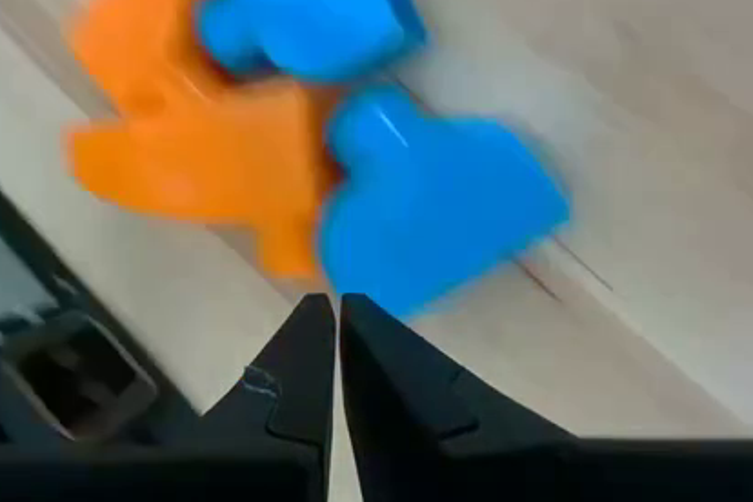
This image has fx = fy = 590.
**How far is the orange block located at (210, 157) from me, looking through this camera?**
0.183 m

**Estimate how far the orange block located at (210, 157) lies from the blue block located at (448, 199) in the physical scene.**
0.074 m

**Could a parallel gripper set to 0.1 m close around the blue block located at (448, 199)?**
Yes

